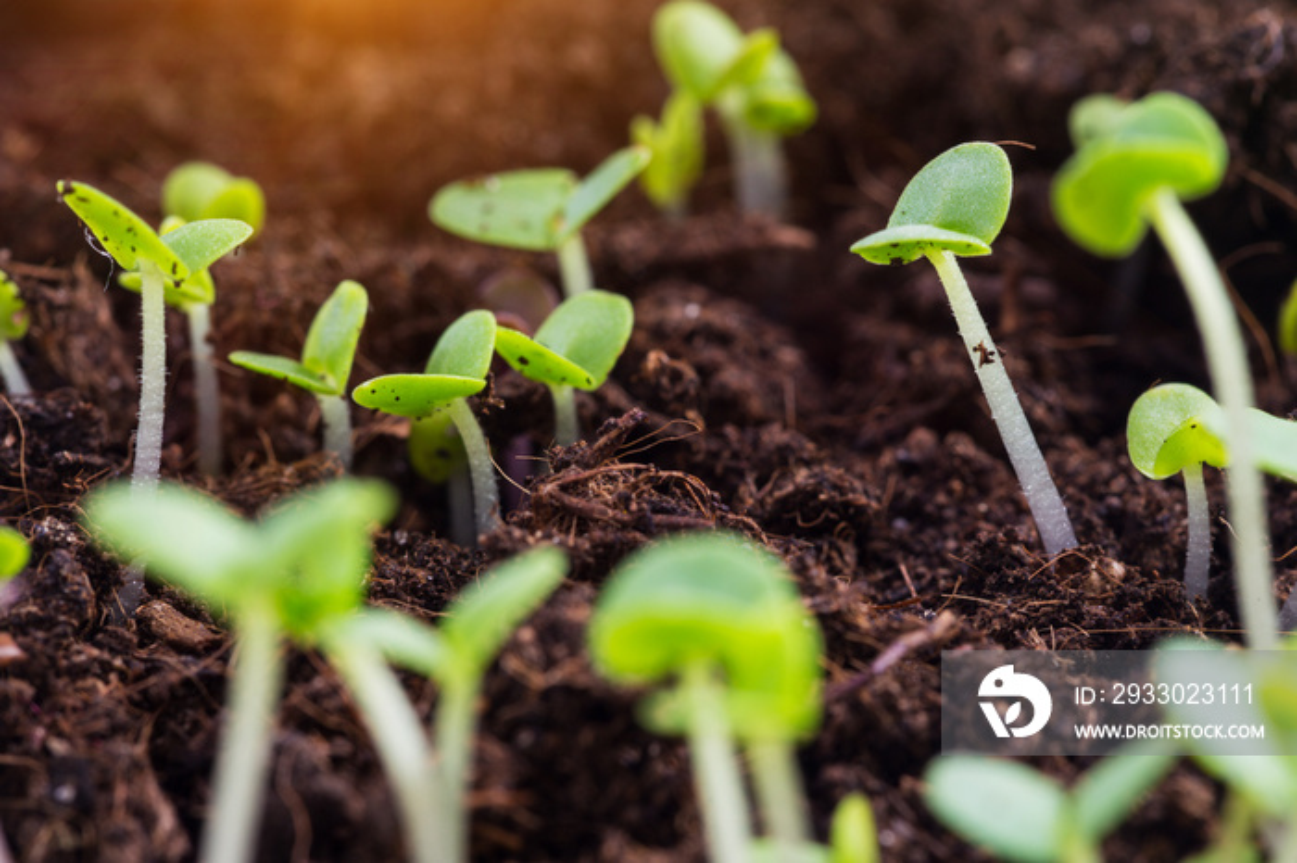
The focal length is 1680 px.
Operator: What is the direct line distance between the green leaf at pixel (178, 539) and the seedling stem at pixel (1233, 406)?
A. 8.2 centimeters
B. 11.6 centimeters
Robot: A. 8.2 centimeters
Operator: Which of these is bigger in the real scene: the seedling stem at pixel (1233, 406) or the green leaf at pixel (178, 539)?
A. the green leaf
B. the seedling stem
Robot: B. the seedling stem
